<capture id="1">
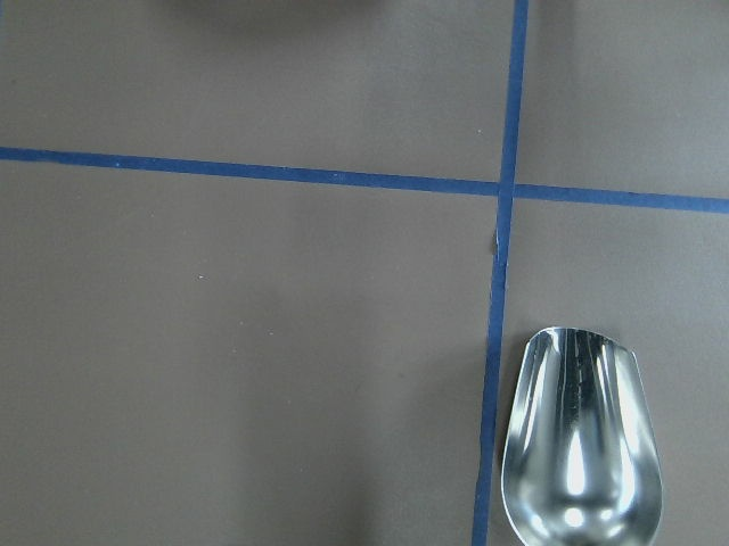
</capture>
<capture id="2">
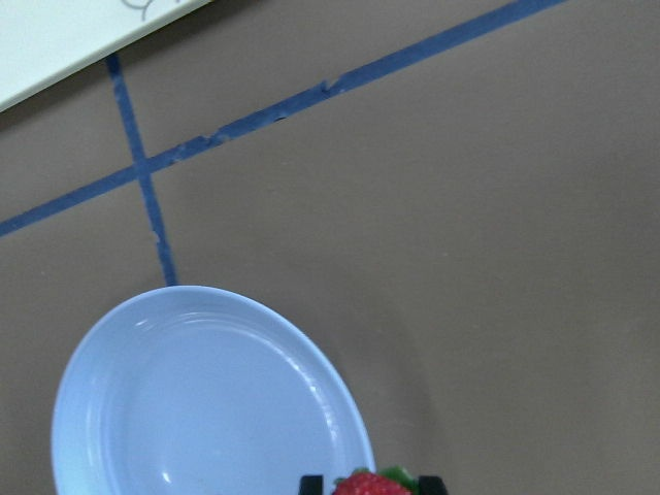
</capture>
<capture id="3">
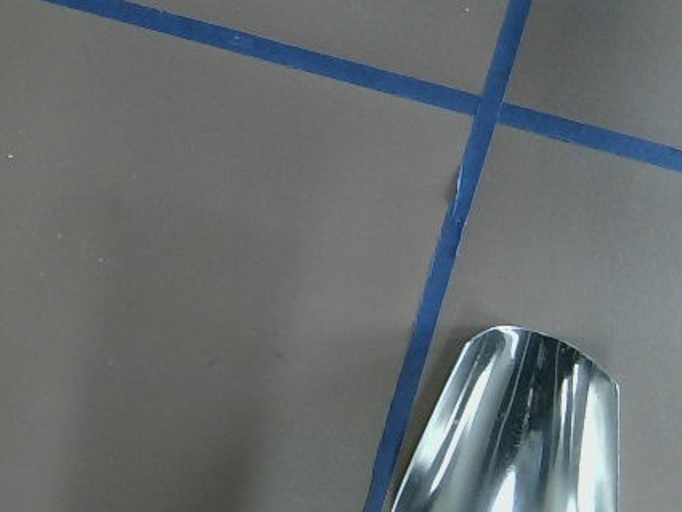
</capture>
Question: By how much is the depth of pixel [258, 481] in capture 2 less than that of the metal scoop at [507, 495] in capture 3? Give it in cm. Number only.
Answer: 5.7

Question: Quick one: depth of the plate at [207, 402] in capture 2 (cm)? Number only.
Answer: 28.4

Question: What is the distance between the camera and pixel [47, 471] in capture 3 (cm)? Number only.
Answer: 35.1

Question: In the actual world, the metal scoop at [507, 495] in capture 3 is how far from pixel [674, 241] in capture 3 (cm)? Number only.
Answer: 13.9

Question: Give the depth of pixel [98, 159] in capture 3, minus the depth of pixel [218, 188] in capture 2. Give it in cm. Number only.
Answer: 6.6

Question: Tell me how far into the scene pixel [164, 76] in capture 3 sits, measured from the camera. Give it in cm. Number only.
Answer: 35.2

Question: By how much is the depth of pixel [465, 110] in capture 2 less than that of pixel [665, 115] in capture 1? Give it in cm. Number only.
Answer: 12.7

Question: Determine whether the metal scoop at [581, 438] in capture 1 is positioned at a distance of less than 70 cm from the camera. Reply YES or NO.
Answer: YES

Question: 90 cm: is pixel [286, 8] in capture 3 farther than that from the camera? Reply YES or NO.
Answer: NO

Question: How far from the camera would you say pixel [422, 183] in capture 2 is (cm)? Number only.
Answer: 24.9

